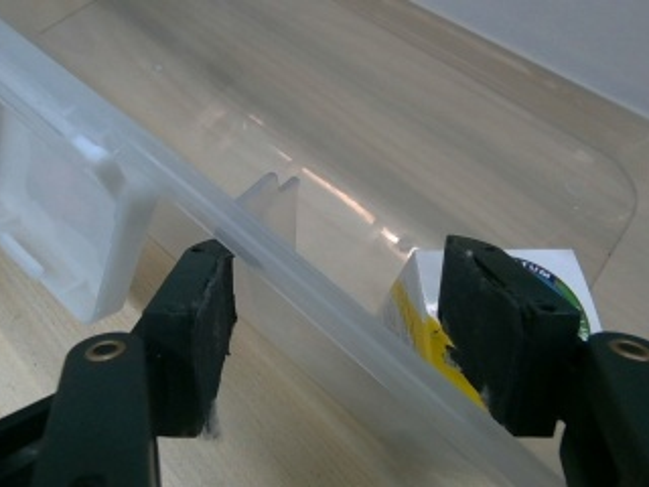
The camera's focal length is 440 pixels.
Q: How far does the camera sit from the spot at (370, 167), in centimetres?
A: Approximately 21.3 centimetres.
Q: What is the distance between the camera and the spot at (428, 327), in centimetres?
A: Approximately 9.8 centimetres.
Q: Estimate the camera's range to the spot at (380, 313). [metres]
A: Approximately 0.180 metres.
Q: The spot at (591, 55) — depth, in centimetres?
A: Approximately 25.7 centimetres.
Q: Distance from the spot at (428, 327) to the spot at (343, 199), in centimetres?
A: Approximately 11.4 centimetres.
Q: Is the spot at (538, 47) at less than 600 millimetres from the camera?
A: Yes.
